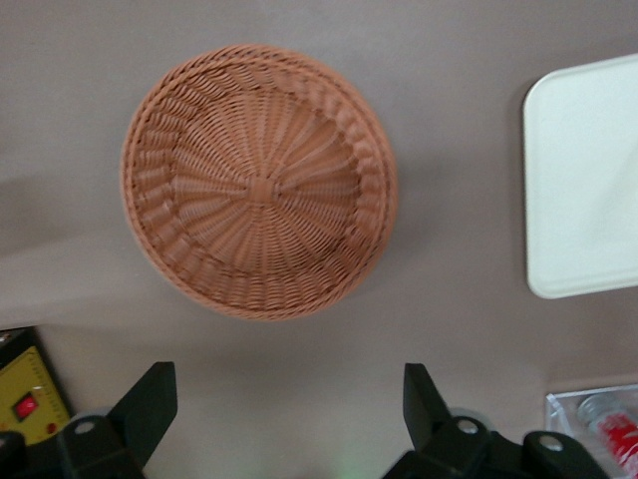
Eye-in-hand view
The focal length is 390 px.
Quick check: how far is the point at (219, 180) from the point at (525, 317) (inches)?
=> 16.8
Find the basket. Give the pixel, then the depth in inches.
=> (258, 179), 17.4 in
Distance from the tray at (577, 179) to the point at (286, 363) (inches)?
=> 17.0
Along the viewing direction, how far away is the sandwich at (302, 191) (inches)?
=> Not in view.
